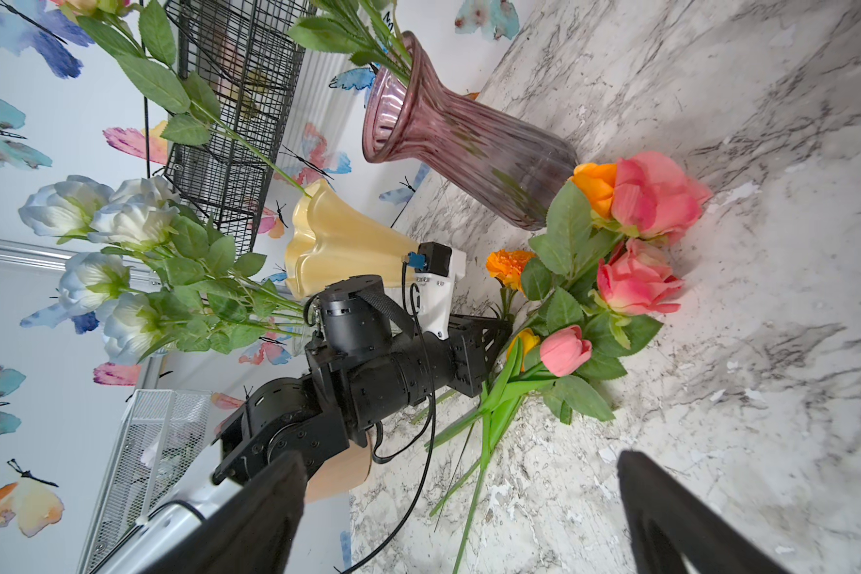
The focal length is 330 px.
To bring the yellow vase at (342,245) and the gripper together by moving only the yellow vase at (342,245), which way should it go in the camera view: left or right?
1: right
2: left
1
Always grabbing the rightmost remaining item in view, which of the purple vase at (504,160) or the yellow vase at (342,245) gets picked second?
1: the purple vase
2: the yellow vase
2
